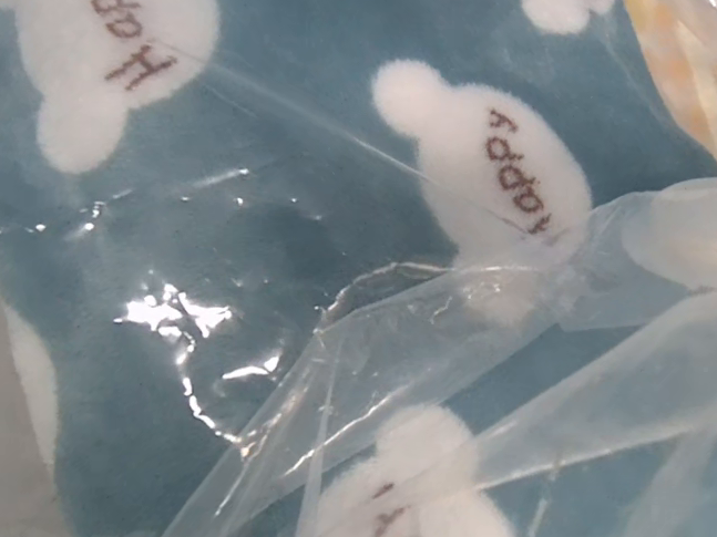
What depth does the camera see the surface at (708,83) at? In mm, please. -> 315
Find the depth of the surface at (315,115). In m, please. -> 0.200
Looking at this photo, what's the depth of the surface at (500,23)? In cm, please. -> 22.1
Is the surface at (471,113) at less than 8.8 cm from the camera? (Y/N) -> N
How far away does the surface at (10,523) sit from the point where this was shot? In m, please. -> 0.212
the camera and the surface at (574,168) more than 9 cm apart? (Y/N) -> Y
